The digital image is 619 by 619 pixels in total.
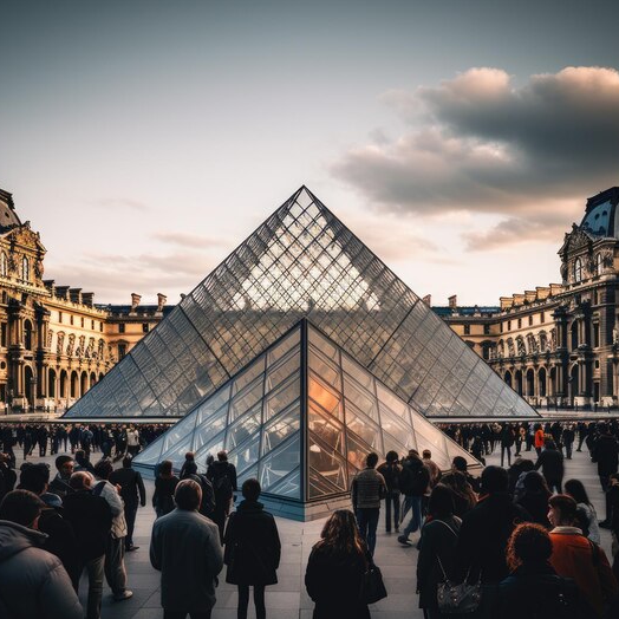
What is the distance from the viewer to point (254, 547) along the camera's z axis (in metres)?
4.41

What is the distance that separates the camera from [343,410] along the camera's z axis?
11.4 metres

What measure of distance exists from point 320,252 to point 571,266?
153ft

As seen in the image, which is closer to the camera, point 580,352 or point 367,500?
point 367,500

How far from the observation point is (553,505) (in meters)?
3.51

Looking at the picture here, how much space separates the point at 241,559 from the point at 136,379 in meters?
21.1

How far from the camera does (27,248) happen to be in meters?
60.2

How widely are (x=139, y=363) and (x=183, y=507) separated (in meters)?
21.7

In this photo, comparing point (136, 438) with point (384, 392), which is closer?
point (384, 392)

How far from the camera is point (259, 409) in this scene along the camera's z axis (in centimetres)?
1173

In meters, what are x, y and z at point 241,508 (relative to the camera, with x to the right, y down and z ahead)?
(-0.52, 1.52, 4.50)

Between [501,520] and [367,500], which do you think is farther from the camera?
[367,500]

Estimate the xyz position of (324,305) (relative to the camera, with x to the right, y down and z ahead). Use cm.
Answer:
(63, -17, 2588)

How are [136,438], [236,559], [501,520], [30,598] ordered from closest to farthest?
[30,598]
[501,520]
[236,559]
[136,438]

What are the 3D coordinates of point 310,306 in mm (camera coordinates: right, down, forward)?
(21, -116, 25821)

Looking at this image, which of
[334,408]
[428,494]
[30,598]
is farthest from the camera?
[334,408]

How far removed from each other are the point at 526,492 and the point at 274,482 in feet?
19.3

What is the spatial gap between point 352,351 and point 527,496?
19676 millimetres

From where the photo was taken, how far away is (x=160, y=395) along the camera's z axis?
78.1ft

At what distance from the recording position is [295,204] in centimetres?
2685

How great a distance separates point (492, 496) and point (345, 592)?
114 centimetres

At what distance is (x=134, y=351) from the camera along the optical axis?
25179 mm

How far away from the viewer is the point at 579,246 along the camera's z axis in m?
62.1
